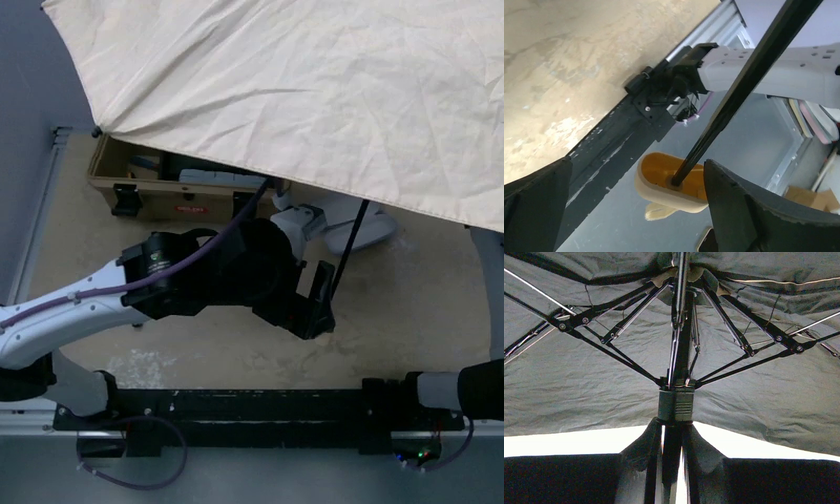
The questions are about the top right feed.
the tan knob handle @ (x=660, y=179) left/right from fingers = 0.6 in right
